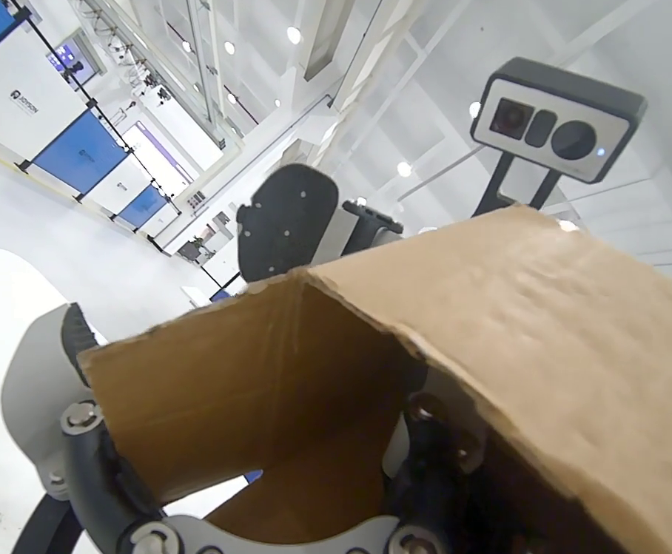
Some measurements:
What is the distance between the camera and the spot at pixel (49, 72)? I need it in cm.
295.5 centimeters

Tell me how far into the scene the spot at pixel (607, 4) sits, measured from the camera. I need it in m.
2.946 meters

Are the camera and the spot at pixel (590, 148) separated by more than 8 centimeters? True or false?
True

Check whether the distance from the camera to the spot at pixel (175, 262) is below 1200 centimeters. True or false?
True

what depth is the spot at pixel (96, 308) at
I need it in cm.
243.7 centimeters

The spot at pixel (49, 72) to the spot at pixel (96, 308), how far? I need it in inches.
91.0 inches

